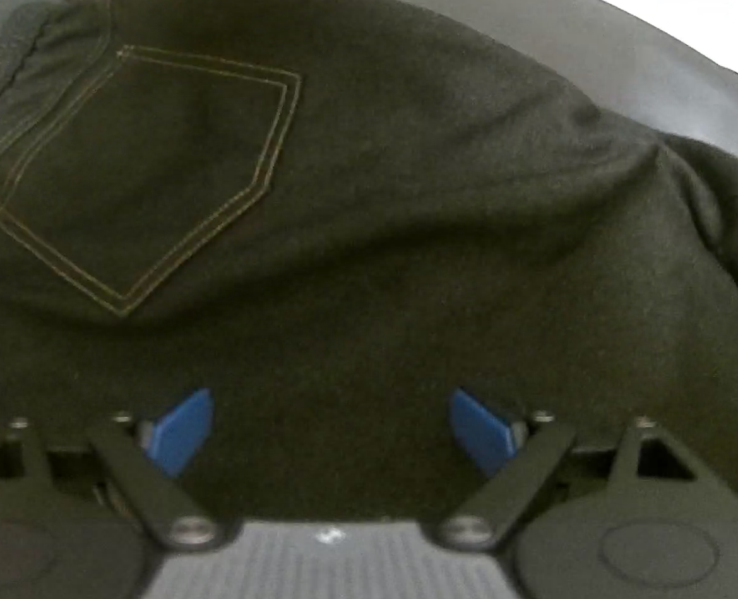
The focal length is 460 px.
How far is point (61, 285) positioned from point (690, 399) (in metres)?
0.337

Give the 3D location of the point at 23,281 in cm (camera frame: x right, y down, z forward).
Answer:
(-20.9, -0.7, 23.1)

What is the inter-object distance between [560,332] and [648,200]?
0.098 meters

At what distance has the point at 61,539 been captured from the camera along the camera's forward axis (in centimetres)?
4.4

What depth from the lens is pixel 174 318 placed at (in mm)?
221

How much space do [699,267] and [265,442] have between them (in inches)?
9.47

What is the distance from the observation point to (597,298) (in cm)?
20.9

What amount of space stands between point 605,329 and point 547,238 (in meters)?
0.053

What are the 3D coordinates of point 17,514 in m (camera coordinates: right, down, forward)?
(-0.046, 0.031, 0.045)

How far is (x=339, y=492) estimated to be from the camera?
7.57 inches

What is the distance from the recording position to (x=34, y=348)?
221mm

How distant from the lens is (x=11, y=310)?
0.744ft

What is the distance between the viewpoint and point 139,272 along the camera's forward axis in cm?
22.9

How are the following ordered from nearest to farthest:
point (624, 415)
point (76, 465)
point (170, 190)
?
point (76, 465) → point (624, 415) → point (170, 190)

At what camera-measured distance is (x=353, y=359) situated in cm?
21.2

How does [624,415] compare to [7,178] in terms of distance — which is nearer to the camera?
[624,415]

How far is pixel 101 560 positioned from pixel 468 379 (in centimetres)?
17.7

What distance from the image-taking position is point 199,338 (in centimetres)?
22.0

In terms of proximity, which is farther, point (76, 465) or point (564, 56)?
point (564, 56)

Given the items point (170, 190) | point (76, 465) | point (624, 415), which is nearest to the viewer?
point (76, 465)

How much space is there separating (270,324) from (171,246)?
0.235 ft

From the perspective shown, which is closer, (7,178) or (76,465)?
(76,465)

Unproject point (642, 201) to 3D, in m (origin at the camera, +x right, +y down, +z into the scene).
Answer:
(0.153, -0.051, 0.225)
